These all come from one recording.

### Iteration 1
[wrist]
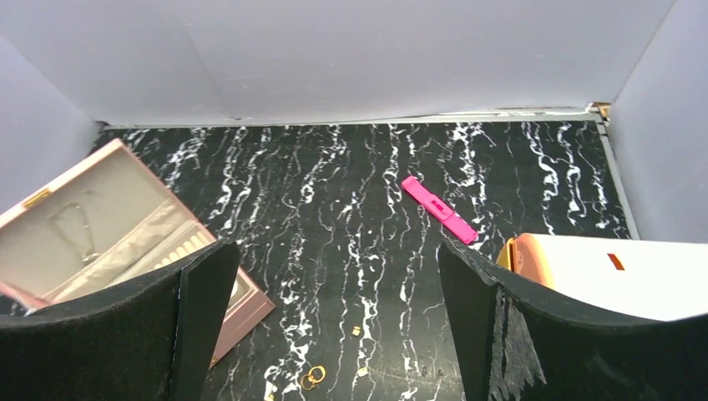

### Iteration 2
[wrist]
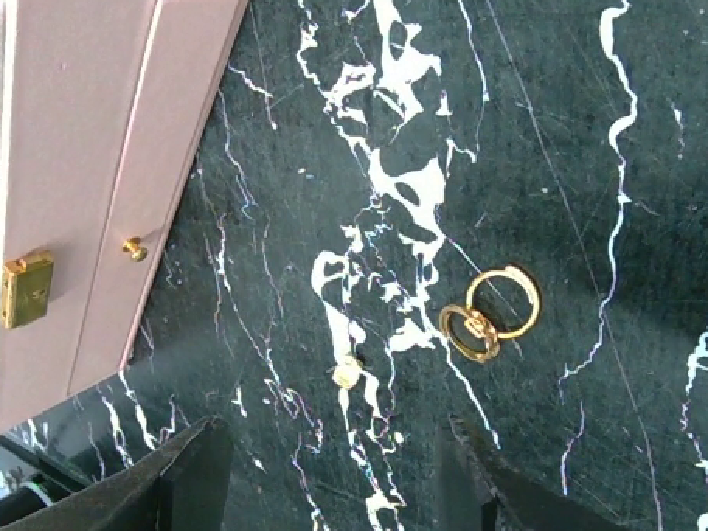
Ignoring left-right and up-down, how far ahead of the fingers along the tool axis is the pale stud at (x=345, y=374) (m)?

0.07 meters


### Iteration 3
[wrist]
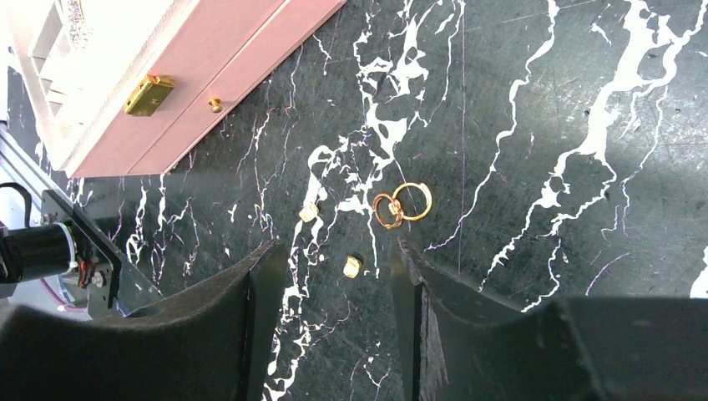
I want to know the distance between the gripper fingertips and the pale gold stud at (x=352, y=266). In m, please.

0.08 meters

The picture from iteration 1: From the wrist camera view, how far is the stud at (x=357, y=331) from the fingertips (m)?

0.42 meters

